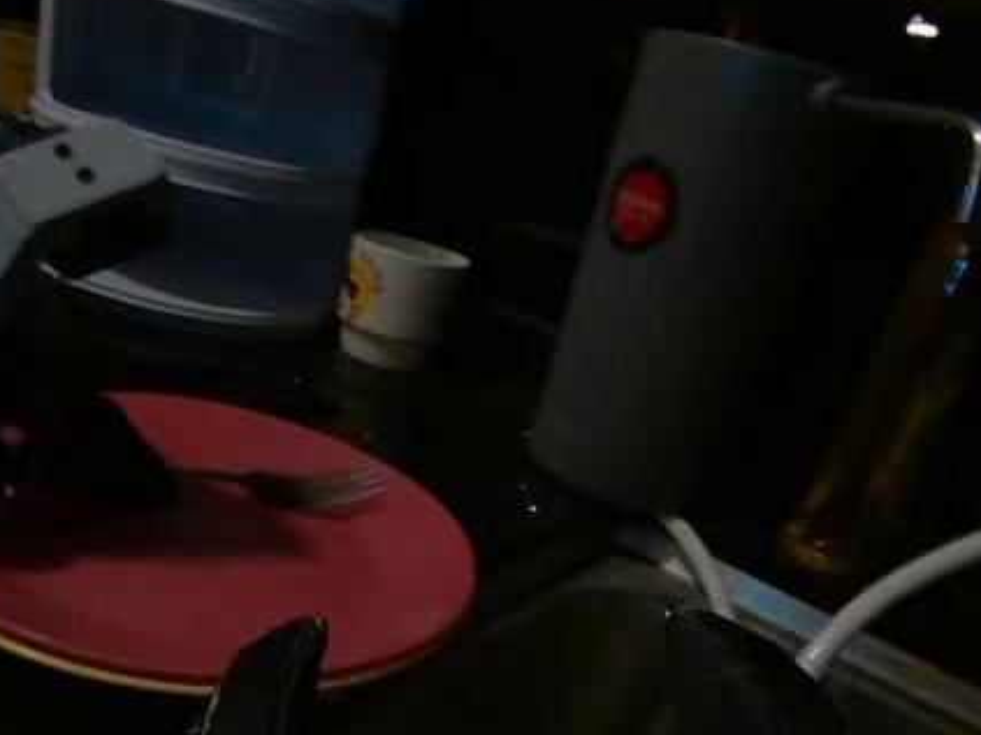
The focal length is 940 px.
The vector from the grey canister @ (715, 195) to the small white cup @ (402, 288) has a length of 23.6 cm.
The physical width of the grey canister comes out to 11.2 cm.
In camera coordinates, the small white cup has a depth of 63.8 cm.
